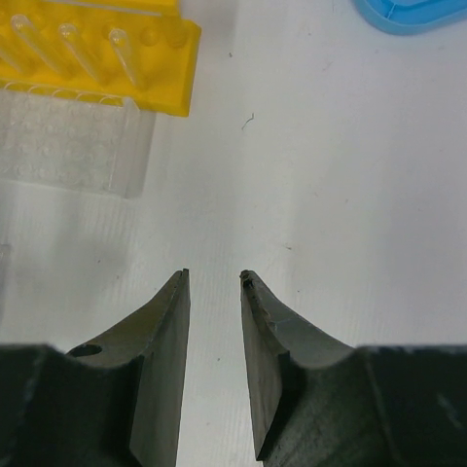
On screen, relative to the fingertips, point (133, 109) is higher.
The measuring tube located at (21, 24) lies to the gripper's left.
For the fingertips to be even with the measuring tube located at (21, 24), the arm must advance 17 cm.
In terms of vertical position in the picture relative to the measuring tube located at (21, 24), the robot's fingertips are further down.
